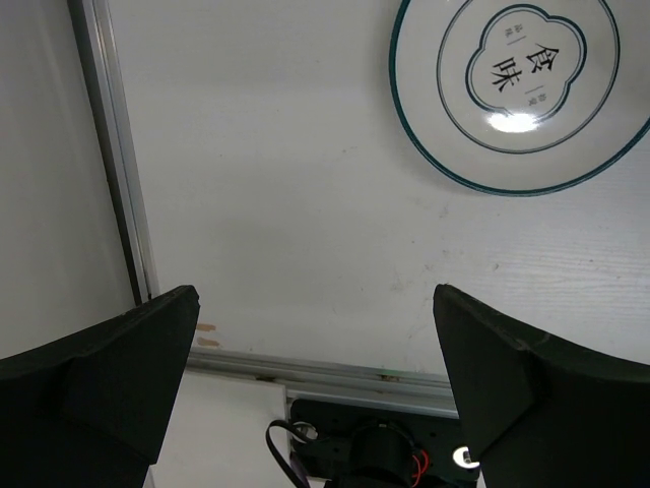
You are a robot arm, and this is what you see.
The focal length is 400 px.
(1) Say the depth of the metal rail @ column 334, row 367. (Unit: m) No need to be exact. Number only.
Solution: 0.40
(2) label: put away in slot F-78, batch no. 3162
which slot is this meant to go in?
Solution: slot F-78
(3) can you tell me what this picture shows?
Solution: a wrist camera view of two black gripper fingers over a white surface with metal edging, with a round, green-rimmed plate with chinese characters on it at the top right and some black equipment and wires at the bottom.
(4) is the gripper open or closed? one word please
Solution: open
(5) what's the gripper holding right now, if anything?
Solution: nothing, it's empty
